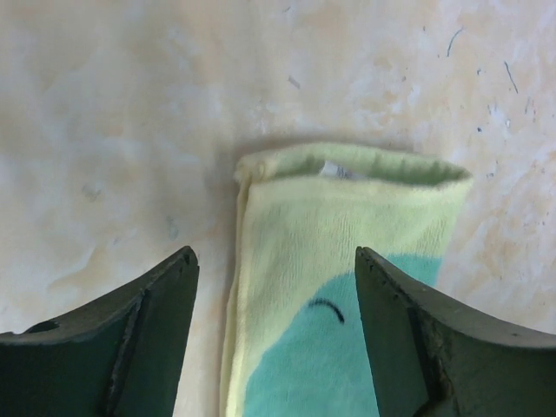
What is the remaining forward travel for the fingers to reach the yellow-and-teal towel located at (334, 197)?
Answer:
The forward distance from the fingertips along the tool axis to the yellow-and-teal towel located at (334, 197) is 4.9 cm.
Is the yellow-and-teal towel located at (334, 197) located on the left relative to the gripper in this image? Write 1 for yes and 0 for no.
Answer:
0
